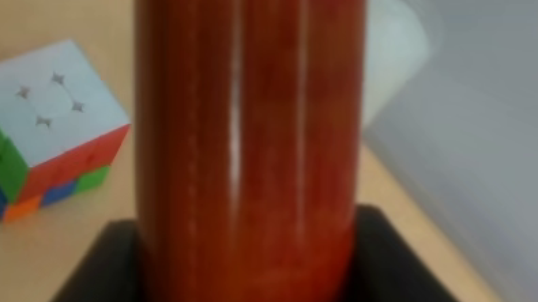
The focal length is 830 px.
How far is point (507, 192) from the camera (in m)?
0.499
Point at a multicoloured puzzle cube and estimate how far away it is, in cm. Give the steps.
Position in the image: (40, 129)
Edges: (14, 58), (69, 195)
Size in the image = √((69 − 14)² + (195 − 58)²) = 148 px
Actual size ≈ 7.3 cm
Distance = focal length × actual size / size in the image = 830 × 7.3 / 148 = 40.9 cm
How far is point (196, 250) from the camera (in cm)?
9.4
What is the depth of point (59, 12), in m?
0.500
